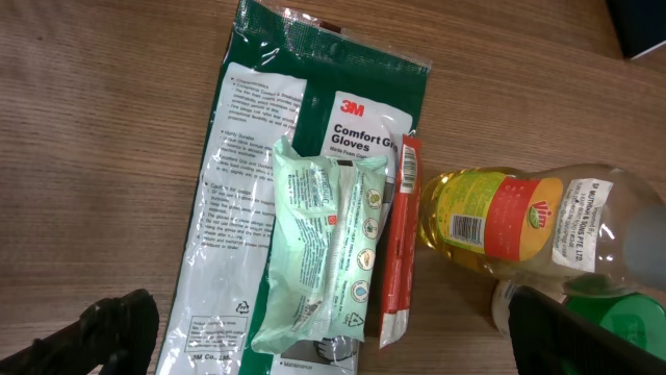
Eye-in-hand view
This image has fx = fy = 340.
What's the approach-axis offset to the mint wipes pack @ 317,250 from the fingertips?

about 88 mm

By how much, and which way, is the mint wipes pack @ 317,250 off to the side of the gripper?

9 mm to the left

